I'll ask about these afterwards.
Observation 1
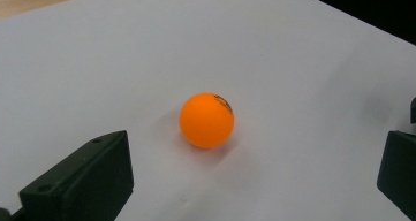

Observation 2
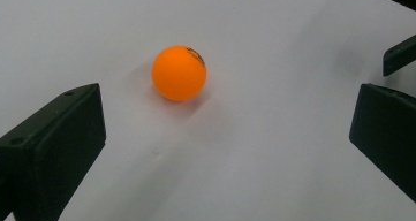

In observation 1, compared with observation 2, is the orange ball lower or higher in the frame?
Lower.
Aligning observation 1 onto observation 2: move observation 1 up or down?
Up.
